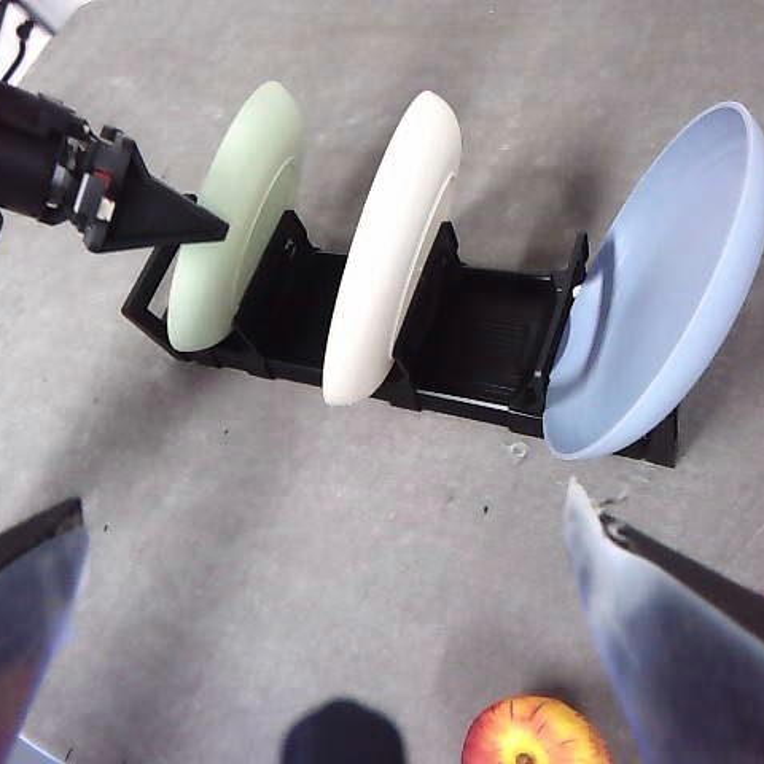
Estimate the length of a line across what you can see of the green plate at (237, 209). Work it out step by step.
Real size ≈ 18.5 cm
Edge pixels: (172, 349), (292, 99)
Size in pixels = √((292 - 172)² + (349 - 99)²) = 277 px
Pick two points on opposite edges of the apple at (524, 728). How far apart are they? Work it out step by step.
Real size ≈ 6.0 cm
Edge pixels: (468, 728), (596, 728)
Size in pixels = 596 - 468 = 128 px
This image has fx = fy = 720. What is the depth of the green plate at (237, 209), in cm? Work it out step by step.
Distance from the camera = focal length × real size / size in pixels = 720 × 18.5 / 277 = 48.1 cm
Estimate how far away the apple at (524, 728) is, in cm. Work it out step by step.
Distance from the camera = focal length × real size / size in pixels = 720 × 6.0 / 128 = 33.8 cm
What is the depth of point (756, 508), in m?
0.405
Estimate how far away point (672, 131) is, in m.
0.539
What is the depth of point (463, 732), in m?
0.409
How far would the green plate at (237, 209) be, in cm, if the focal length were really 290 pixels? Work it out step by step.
Distance from the camera = focal length × real size / size in pixels = 290 × 18.5 / 277 = 19.4 cm
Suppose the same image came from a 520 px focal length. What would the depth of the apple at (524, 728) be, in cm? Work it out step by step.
Distance from the camera = focal length × real size / size in pixels = 520 × 6.0 / 128 = 24.4 cm
